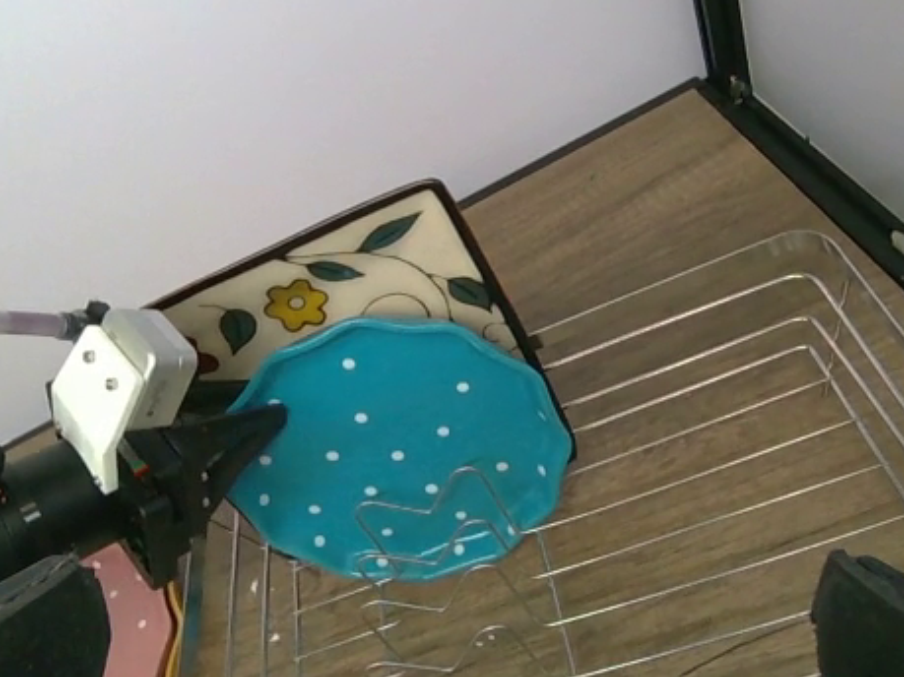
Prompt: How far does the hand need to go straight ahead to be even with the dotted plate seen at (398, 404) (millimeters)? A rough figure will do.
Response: 299 mm

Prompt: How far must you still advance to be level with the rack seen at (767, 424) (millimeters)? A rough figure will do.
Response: 335 mm

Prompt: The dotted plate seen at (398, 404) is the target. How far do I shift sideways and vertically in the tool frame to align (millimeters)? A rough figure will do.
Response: Left: 32 mm; down: 150 mm

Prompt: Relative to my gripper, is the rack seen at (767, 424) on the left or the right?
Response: Right

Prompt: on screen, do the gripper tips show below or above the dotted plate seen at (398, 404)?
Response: Below

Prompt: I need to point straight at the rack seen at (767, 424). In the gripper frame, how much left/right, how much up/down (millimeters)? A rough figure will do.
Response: Right: 193 mm; down: 184 mm

